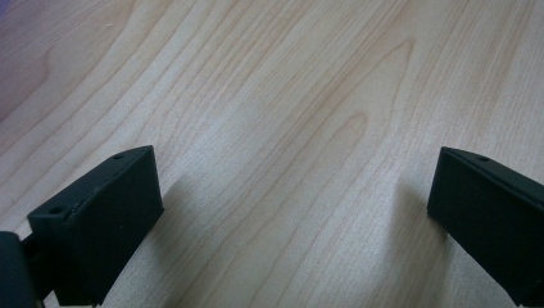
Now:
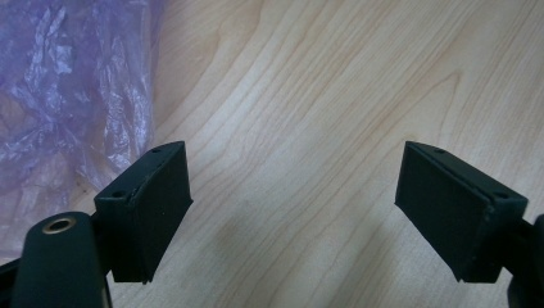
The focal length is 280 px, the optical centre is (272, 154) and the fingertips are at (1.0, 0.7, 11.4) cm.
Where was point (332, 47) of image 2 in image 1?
[271, 11]
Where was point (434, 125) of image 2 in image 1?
[386, 100]
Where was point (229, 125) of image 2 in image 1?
[143, 107]
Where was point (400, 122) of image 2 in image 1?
[349, 98]
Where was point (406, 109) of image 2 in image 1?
[354, 82]
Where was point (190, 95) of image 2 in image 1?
[94, 71]
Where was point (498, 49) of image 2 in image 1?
[452, 14]
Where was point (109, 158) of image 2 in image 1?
out of view
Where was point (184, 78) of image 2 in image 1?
[87, 50]
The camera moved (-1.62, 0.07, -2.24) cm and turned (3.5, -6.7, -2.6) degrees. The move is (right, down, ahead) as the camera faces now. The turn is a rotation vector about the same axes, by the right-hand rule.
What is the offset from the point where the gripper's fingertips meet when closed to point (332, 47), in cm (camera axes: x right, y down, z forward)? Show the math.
Same point in image 1: (271, 11)
Lens distortion: small
Corrected for the turn = (271, 11) rotated by (-3.5, 6.7, 2.6) degrees = (309, 32)
Disparity in x = 309 - 332 = -23 px
Pixels from centre = 309 - 272 = 37 px
Depth = (focal length * move right - pixels from centre * move ahead) / disparity = (280 * (-1.62) - 37 * (-2.24)) / (-23) = (-453.6 - (-82.88)) / (-23) = -370.72 / (-23) = 16.1 cm
Right of the camera = (x - centre x) * depth / focal length = (332 - 272) * 16.1 / 280 = 3.5 cm
Down from the camera = (y - centre y) * depth / focal length = (47 - 154) * 16.1 / 280 = -6.2 cm
From the fingertips = (right, down, depth) - fingertips = (3.5, -6.2, 16.1) - (1.0, 0.7, 11.4) = (2.5, -6.9, 4.7) cm
If I closed now, would that point be between the fingertips? no
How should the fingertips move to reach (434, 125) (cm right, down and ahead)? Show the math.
Same point in image 1: (386, 100)
Lens distortion: small
Corrected for the turn = (386, 100) rotated by (-3.5, 6.7, 2.6) degrees = (427, 121)
Disparity in x = 427 - 434 = -7 px, too small to triangulate
Depth by eye ~ 13.3 cm
Right of the camera = (x - centre x) * depth / focal length = (434 - 272) * 13.3 / 280 = 7.7 cm
Down from the camera = (y - centre y) * depth / focal length = (125 - 154) * 13.3 / 280 = -1.4 cm
From the fingertips = (right, down, depth) - fingertips = (7.7, -1.4, 13.3) - (1.0, 0.7, 11.4) = (6.7, -2.1, 1.9) cm
If I closed now, would that point be between the fingertips? no
